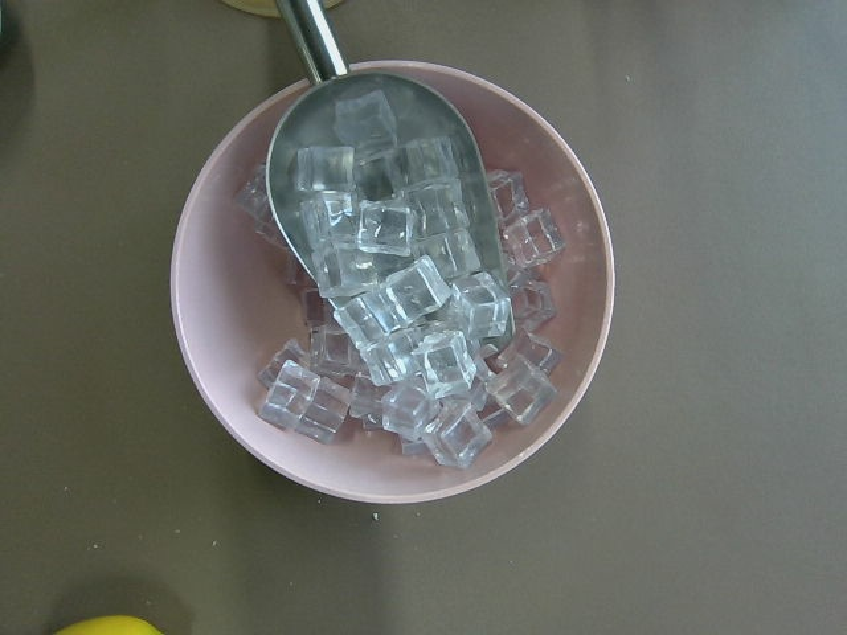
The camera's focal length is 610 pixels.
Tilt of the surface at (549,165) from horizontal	78°
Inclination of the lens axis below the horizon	87°
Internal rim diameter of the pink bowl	19.0 centimetres
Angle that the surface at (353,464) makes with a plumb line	15°
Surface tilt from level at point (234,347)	74°
